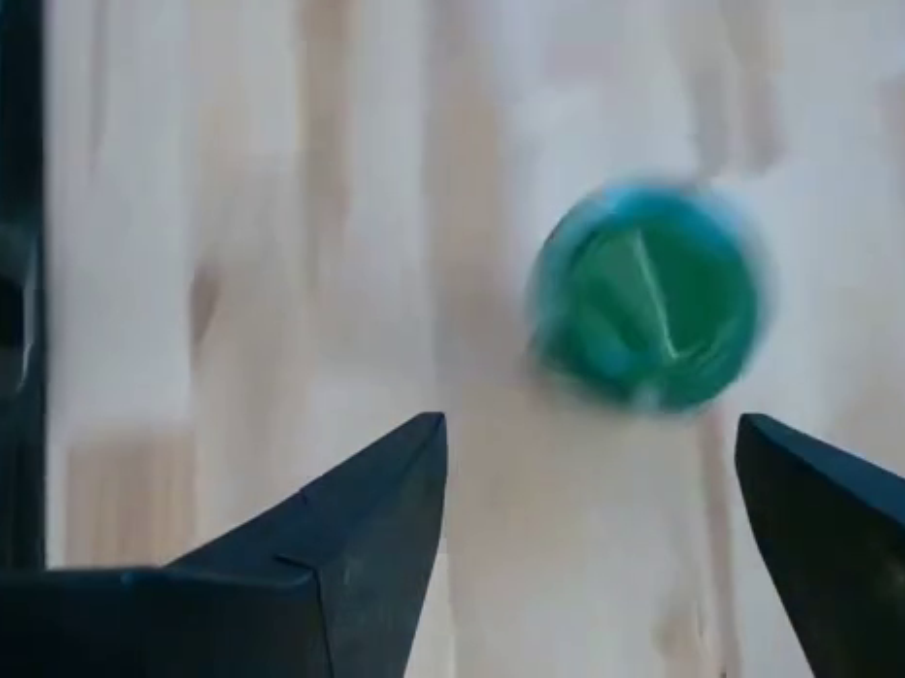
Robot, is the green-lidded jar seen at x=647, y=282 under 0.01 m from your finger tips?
no
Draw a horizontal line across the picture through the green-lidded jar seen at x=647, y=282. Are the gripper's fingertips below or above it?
below
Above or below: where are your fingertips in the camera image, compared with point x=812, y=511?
above
